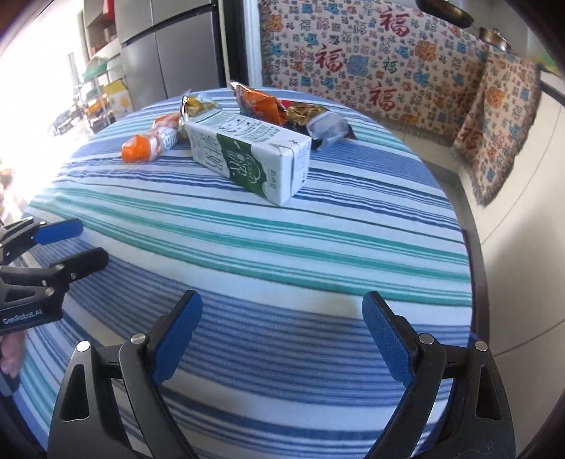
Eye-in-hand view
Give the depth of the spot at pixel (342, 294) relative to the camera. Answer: 0.119 meters
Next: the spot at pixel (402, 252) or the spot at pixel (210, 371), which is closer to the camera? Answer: the spot at pixel (210, 371)
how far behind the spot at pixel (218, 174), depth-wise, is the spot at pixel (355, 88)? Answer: 0.525 meters
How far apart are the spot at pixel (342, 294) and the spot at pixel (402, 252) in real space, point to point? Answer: 0.057 meters
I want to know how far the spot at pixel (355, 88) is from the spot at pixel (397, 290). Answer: 0.896 meters
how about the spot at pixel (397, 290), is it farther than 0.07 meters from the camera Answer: yes
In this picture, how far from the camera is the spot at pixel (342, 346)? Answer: 0.101 meters
